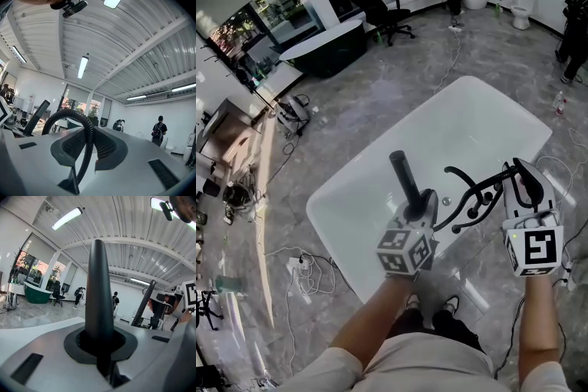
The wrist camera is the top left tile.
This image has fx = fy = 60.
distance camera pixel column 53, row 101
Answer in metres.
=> Its depth is about 2.653 m.
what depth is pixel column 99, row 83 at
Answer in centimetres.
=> Estimated at 285.8 cm.
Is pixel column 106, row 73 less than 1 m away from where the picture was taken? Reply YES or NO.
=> NO
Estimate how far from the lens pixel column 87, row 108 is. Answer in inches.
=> About 140.7 in.
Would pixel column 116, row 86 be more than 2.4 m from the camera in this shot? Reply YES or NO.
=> YES
